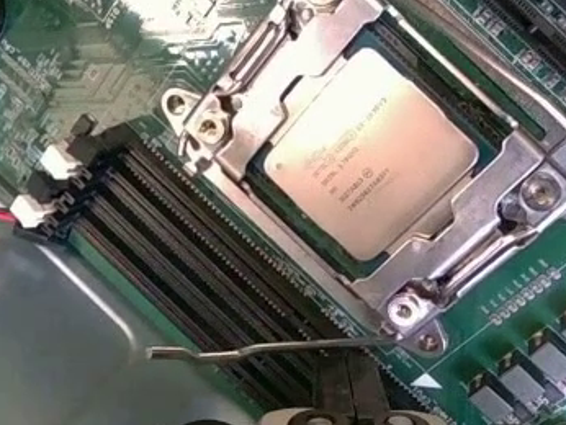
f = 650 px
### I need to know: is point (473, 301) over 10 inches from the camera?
no

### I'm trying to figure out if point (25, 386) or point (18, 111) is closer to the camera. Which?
Between point (25, 386) and point (18, 111), the lens is nearest to point (25, 386).

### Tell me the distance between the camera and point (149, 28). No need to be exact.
The image puts point (149, 28) at a depth of 7 inches.

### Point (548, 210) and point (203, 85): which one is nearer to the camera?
Between point (203, 85) and point (548, 210), the nearer to the camera turns out to be point (548, 210).

